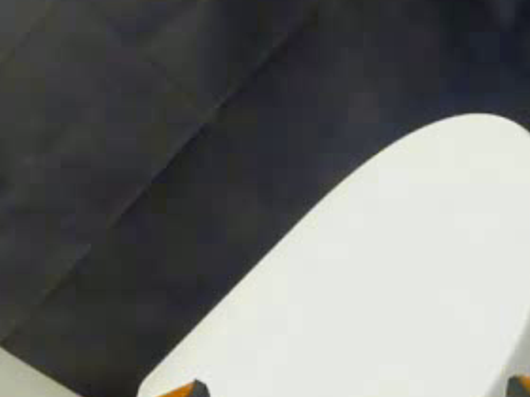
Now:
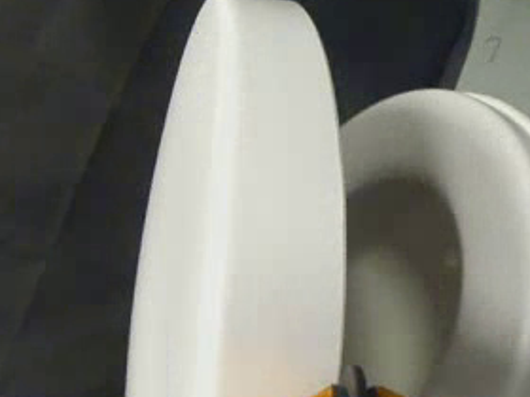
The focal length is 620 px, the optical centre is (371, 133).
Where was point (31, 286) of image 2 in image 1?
[66, 264]
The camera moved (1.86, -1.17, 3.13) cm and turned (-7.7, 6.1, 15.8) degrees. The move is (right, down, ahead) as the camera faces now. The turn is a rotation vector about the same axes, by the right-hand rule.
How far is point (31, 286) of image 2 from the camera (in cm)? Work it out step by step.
In image 1: (66, 264)
Lens distortion: too large to triangulate
Depth ≈ 85.6 cm
